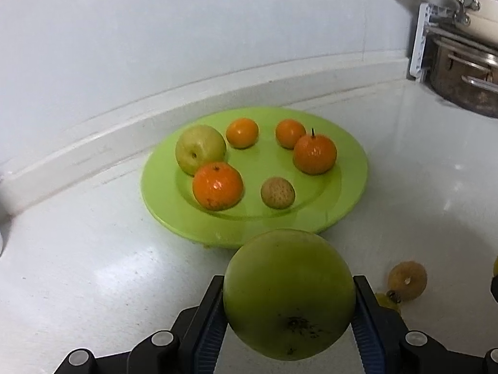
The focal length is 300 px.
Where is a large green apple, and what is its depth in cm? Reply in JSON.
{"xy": [290, 294], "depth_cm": 9.0}
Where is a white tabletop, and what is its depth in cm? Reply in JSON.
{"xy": [461, 188], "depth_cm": 28.7}
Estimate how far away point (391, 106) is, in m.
0.435
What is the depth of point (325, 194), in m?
0.259
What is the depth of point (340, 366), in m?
0.162
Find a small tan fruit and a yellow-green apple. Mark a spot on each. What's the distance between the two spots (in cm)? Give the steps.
Small tan fruit: pixel (278, 193), depth ≈ 24.2 cm
Yellow-green apple: pixel (200, 148), depth ≈ 25.9 cm
Offset across the image ≈ 8.3 cm
Depth offset = 25.9 − 24.2 = 1.7 cm
Distance = √(offset across the image² + depth offset²) = √(8.3² + 1.7²) = 8.5 cm
